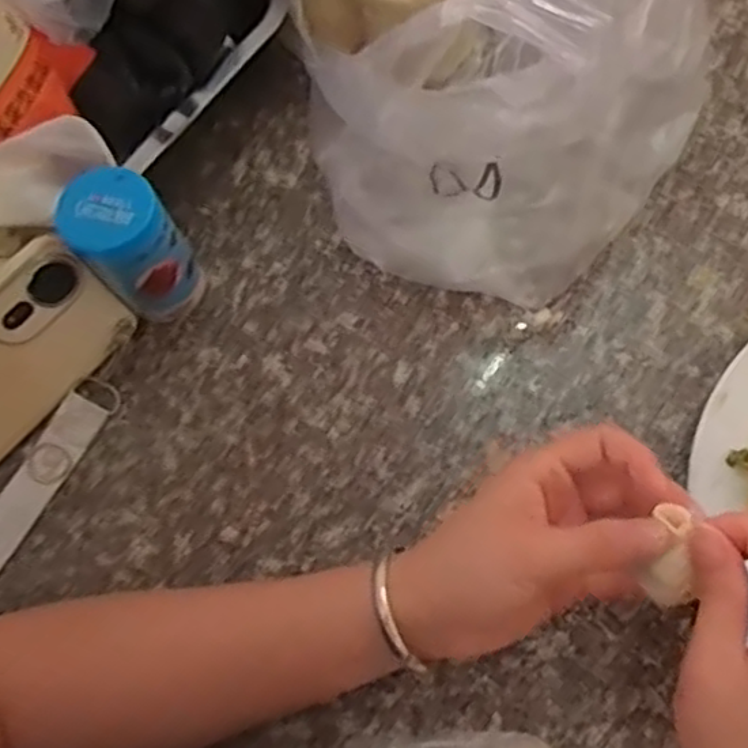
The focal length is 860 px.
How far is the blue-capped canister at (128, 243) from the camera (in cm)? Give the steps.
Opposite edges: (77, 175), (181, 313)
True size ~ 9.5 cm
Size in pixels = sqrt((181 - 77)**2 + (313 - 175)**2) = 173 px
Depth = focal length * true size / size in pixels = 860 * 9.5 / 173 = 47.2 cm
